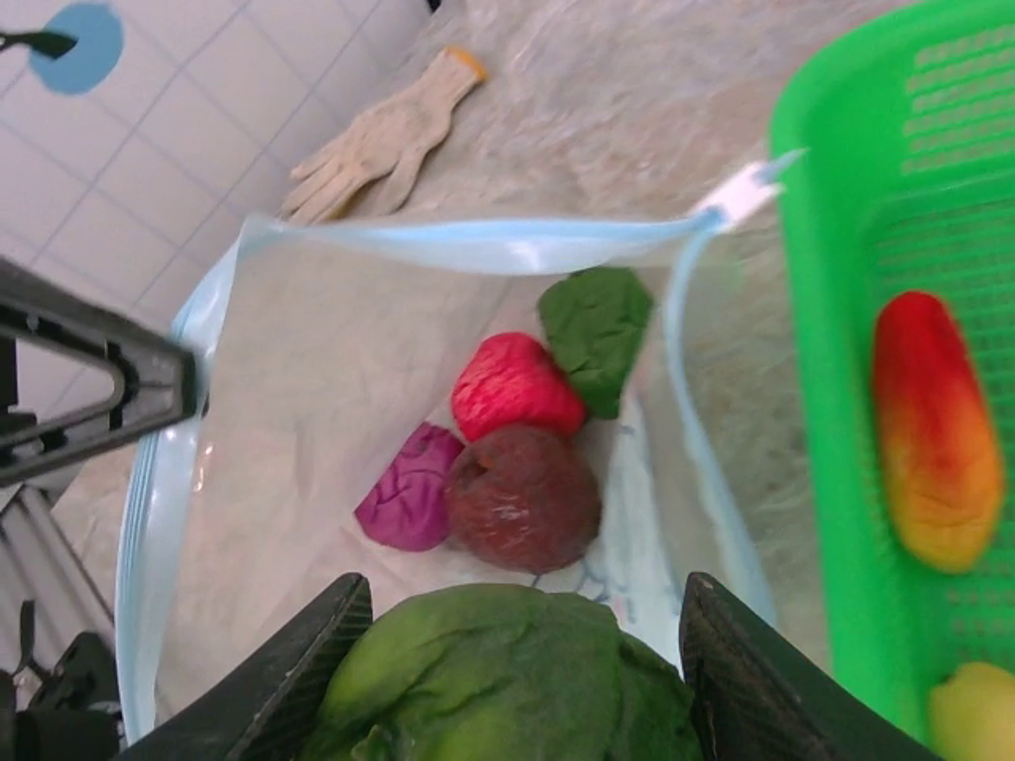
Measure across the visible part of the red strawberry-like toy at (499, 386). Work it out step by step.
Physical size ≈ 6.3 cm
Edge pixels: (453, 389), (567, 382)
Size in the image = √((567 − 453)² + (389 − 382)²) = 114 px
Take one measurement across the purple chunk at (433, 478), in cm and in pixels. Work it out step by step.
Physical size ≈ 6.8 cm
Edge pixels: (385, 544), (461, 442)
Size in the image = √((461 − 385)² + (544 − 442)²) = 127 px
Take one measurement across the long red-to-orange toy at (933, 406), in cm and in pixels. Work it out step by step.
Physical size ≈ 12.2 cm
Edge pixels: (920, 292), (954, 572)
Size in the image = √((954 − 920)² + (572 − 292)²) = 282 px
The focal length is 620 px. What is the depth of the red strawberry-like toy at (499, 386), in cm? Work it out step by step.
Depth = focal length × physical size ÷ size in the image = 620 × 6.3 ÷ 114 = 34.3 cm
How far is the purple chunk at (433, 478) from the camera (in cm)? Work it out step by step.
Depth = focal length × physical size ÷ size in the image = 620 × 6.8 ÷ 127 = 33.2 cm
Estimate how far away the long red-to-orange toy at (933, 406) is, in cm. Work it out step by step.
Depth = focal length × physical size ÷ size in the image = 620 × 12.2 ÷ 282 = 26.8 cm
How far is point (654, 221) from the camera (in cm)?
41.9
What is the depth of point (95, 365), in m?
0.127
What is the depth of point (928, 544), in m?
0.245
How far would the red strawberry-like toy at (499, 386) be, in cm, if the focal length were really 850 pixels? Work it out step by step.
Depth = focal length × physical size ÷ size in the image = 850 × 6.3 ÷ 114 = 47.0 cm
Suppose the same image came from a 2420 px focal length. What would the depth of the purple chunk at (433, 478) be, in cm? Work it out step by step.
Depth = focal length × physical size ÷ size in the image = 2420 × 6.8 ÷ 127 = 129.6 cm
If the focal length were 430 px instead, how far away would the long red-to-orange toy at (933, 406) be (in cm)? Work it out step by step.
Depth = focal length × physical size ÷ size in the image = 430 × 12.2 ÷ 282 = 18.6 cm
